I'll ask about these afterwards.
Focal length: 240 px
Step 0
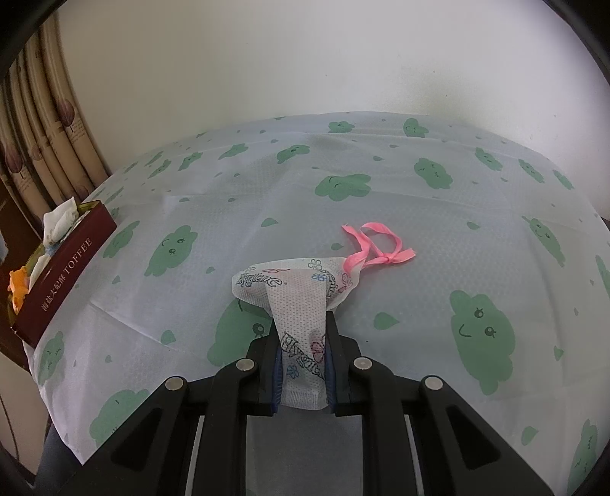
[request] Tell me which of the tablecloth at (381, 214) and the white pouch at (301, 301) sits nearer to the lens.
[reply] The white pouch.
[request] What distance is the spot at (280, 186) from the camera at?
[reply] 23.6cm.
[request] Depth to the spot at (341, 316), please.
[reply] 12.9cm.
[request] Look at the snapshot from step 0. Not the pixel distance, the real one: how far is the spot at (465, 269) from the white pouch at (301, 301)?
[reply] 11.5cm.
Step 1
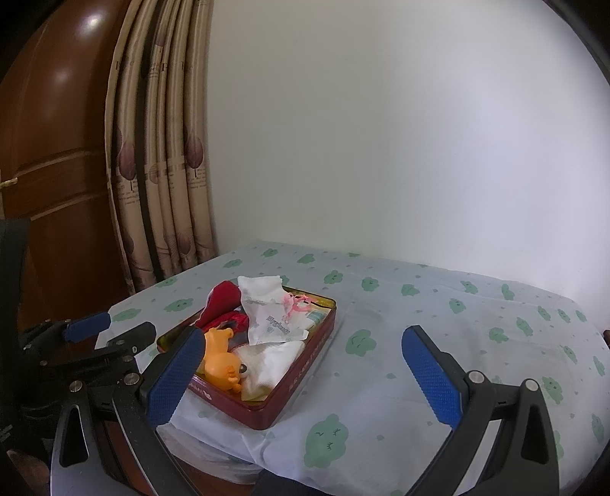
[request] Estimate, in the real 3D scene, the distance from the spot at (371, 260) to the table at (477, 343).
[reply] 39.4cm.
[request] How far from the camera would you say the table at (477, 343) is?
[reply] 30.9cm.
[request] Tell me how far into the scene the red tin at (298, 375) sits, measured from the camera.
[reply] 26.3cm.
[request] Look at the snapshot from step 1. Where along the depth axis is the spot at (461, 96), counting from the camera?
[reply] 40.3cm.
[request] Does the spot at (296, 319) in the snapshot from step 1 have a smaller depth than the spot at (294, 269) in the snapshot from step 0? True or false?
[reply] False.
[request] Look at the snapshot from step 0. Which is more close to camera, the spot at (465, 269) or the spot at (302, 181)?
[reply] The spot at (465, 269).
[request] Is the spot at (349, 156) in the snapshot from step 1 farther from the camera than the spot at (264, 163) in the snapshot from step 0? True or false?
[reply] True.
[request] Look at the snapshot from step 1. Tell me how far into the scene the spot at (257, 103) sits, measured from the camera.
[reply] 68.7cm.
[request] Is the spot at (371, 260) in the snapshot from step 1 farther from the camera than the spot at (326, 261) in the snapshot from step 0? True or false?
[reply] True.
